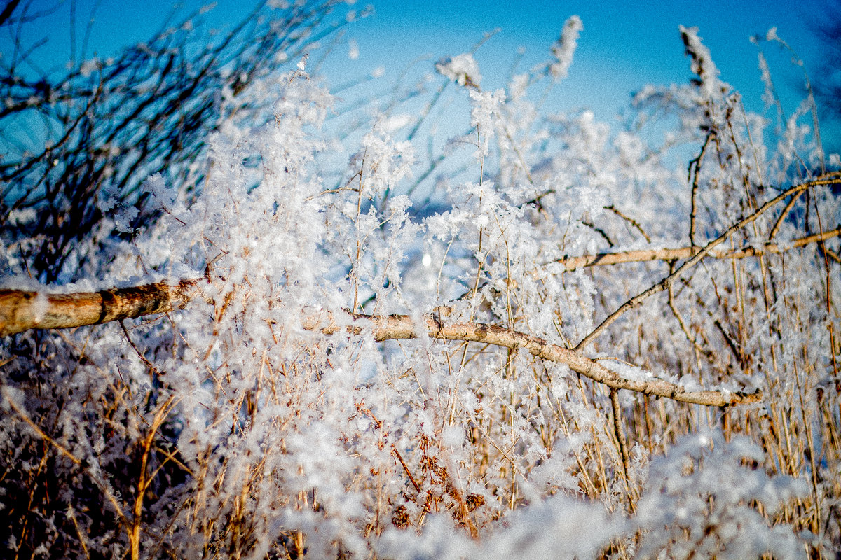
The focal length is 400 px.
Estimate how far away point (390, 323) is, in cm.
40.4
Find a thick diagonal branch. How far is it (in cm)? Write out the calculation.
Pixel: (532, 346)
Opposite edges: (307, 320), (757, 400)
Apparent size = √((757 - 307)² + (400 - 320)²) = 457 px
Physical size ≈ 50.0 cm
Distance = focal length · physical size / apparent size = 400 · 50.0 / 457 = 43.8 cm
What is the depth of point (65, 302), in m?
0.29
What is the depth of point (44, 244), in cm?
61.0
